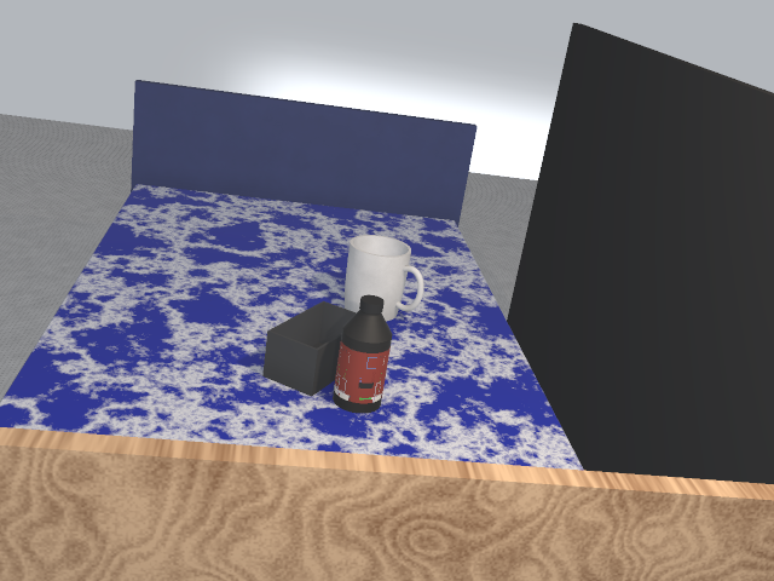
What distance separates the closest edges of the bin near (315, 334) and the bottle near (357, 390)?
approximately 18 mm

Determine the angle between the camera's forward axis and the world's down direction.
approximately 68°

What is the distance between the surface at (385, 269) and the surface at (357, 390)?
approximately 294 mm

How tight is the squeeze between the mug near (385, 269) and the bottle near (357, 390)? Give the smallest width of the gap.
approximately 221 mm

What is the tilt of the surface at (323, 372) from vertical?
approximately 0°

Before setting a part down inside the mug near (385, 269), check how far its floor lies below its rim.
approximately 109 mm

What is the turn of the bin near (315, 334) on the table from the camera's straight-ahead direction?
approximately 25°

